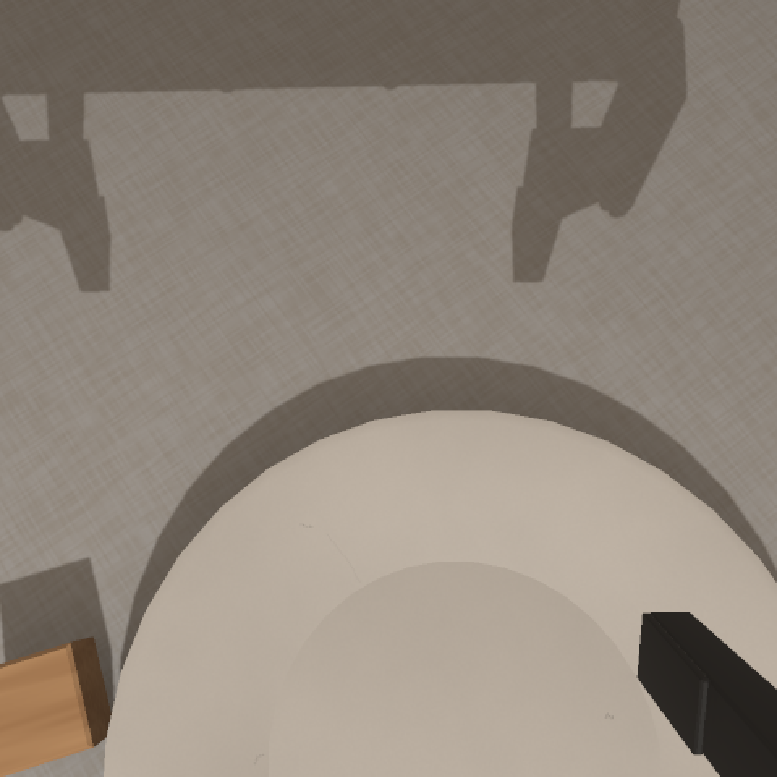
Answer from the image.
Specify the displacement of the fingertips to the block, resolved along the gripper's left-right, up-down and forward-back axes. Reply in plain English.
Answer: Using the gripper's own axes, the move from the fingertips to the block is 6.6 cm to the left, 5.1 cm down and 5.9 cm forward.
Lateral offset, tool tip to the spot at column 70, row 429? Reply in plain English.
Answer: With respect to the gripper tips, the lateral displacement of the spot at column 70, row 429 is 7.3 cm to the left.
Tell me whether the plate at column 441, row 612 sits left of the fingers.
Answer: No.
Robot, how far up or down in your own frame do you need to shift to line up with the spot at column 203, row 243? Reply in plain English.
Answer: The vertical component of the spot at column 203, row 243's offset from the gripper axis, in the wrist image, is 6.0 cm up.
